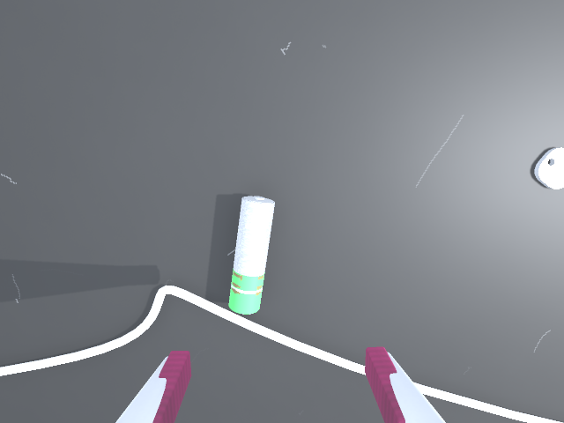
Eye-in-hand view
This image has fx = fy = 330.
closer to viewer the spot at x=84, y=382 vs the battery at x=251, y=254: battery at x=251, y=254
the battery at x=251, y=254 to the spot at x=306, y=44 dist (cm): 11.6
the spot at x=267, y=308 depth beyond the spot at x=248, y=28 (cm): 3.3
sensor-to-spot at x=306, y=44 distance (cm): 17.5
the spot at x=367, y=342 range from camera (cm): 21.2
distance between the spot at x=267, y=308 and the spot at x=210, y=22 (cm): 16.5
depth reading for the spot at x=277, y=181 (cm): 18.9
distance between the spot at x=277, y=181 and the spot at x=367, y=342 (cm): 11.9
